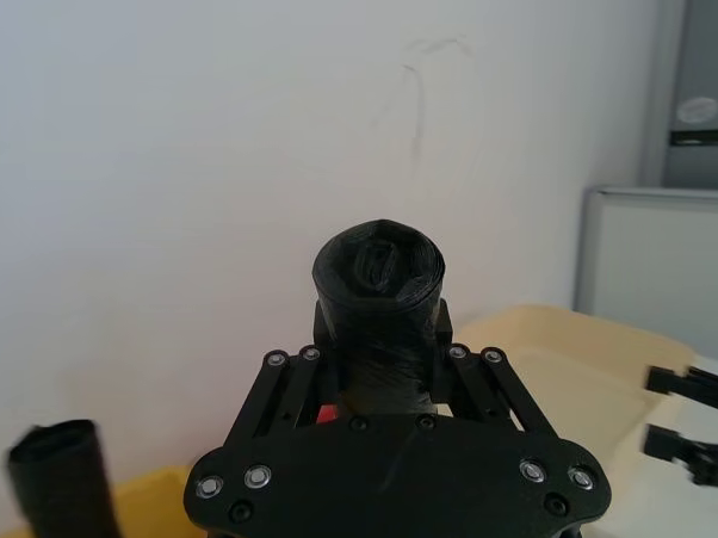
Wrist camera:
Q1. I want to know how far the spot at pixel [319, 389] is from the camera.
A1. 154 mm

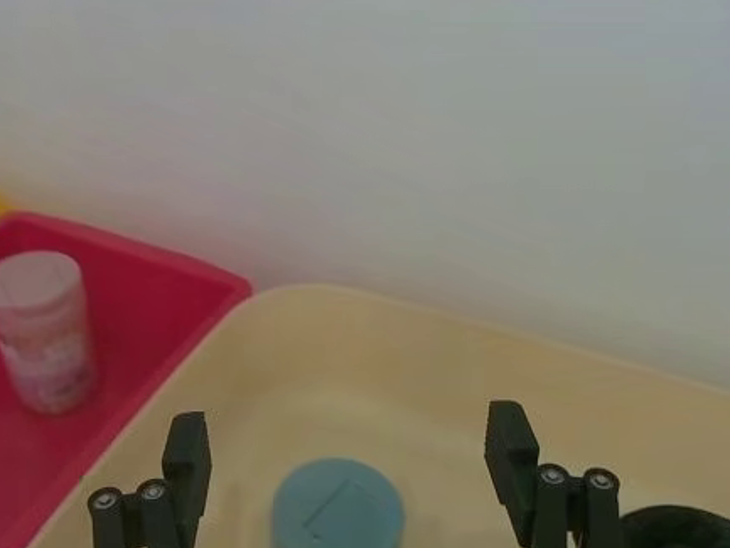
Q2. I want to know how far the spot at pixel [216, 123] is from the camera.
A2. 395 mm

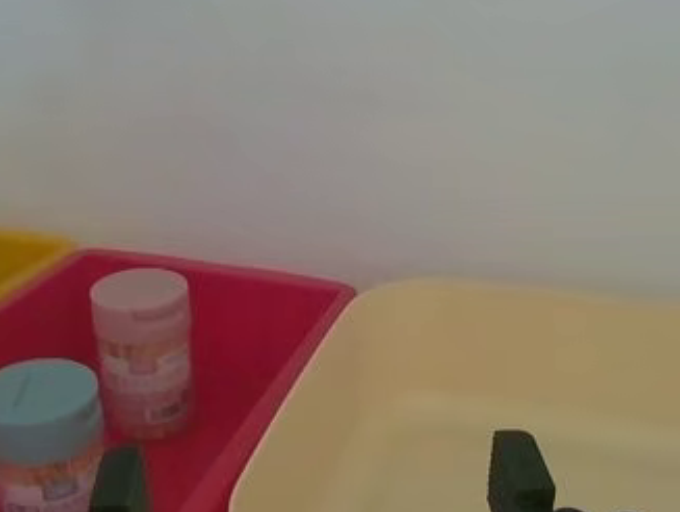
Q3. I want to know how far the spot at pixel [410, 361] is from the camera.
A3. 447 mm

